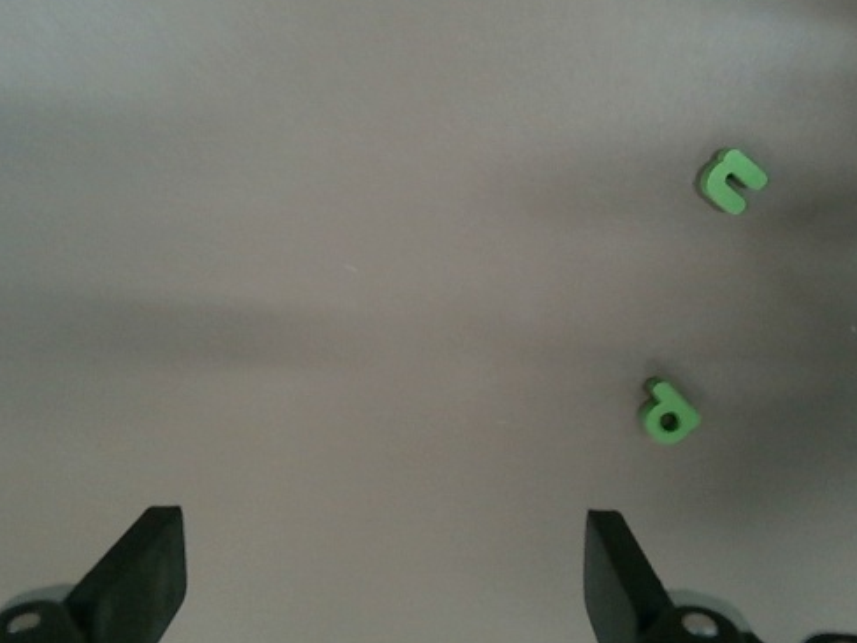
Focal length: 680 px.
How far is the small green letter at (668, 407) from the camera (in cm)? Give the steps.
True size: about 2.4 cm
Edge pixels: (646, 430), (681, 395)
Apparent size = sqrt((681 - 646)^2 + (430 - 395)^2) = 49 px
Distance = focal length * true size / apparent size = 680 * 2.4 / 49 = 33.3 cm
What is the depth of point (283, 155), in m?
0.308
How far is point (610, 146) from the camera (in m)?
0.310
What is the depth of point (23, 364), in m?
0.334
